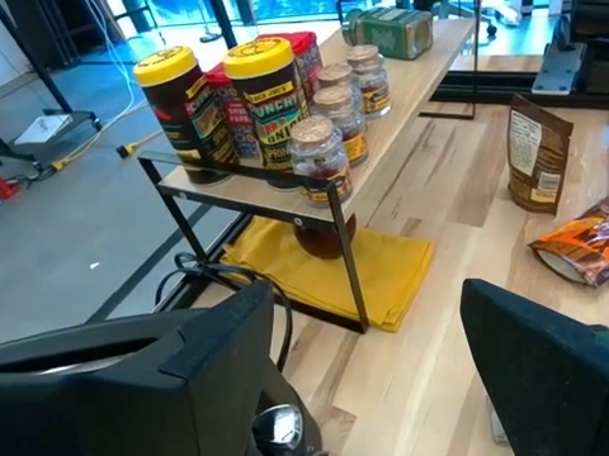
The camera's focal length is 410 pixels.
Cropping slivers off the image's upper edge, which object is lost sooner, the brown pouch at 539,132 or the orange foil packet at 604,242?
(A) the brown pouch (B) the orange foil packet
A
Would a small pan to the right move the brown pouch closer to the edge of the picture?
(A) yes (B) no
B
